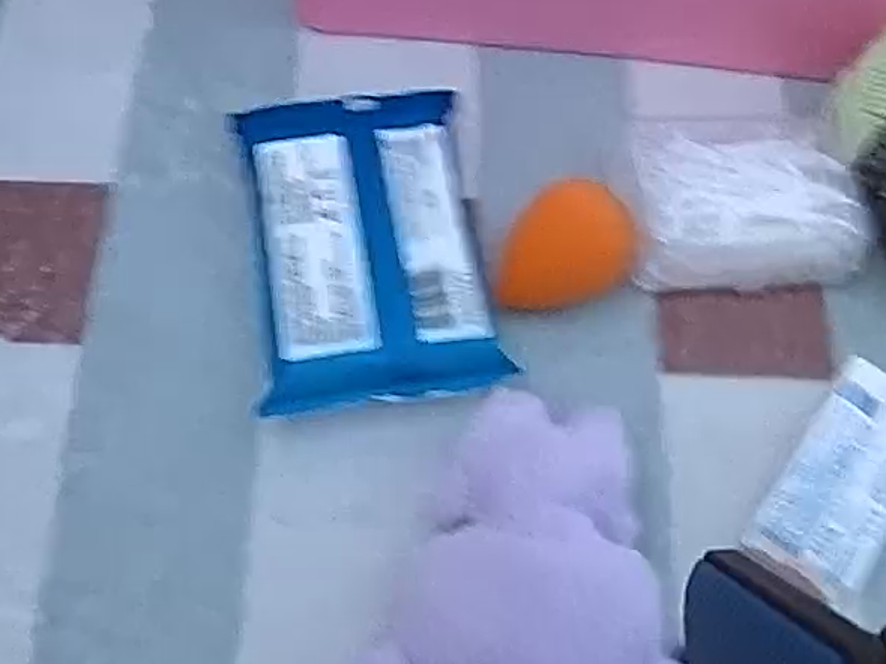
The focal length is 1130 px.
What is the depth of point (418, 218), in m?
0.385
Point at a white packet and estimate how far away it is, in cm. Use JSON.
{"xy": [846, 493], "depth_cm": 32.4}
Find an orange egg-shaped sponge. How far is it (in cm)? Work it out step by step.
Pixel: (565, 244)
Edges: (503, 244), (638, 244)
Size in the image = 638 − 503 = 135 px
Physical size ≈ 4.6 cm
Depth = focal length × physical size ÷ size in the image = 1130 × 4.6 ÷ 135 = 38.5 cm
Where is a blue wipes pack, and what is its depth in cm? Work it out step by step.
Pixel: (374, 253)
Edges: (257, 263), (476, 236)
Size in the image = √((476 − 257)² + (263 − 236)²) = 221 px
Physical size ≈ 7.5 cm
Depth = focal length × physical size ÷ size in the image = 1130 × 7.5 ÷ 221 = 38.3 cm
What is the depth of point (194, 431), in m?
0.356
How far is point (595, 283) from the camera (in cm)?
36.7
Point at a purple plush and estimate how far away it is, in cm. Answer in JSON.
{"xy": [524, 591], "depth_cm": 30.9}
